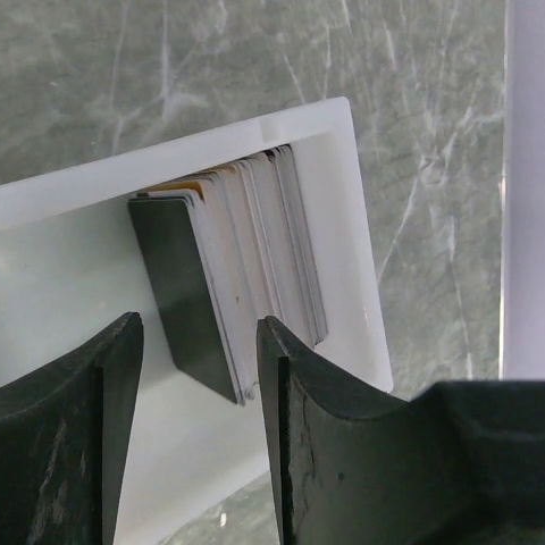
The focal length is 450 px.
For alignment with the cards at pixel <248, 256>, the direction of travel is right.
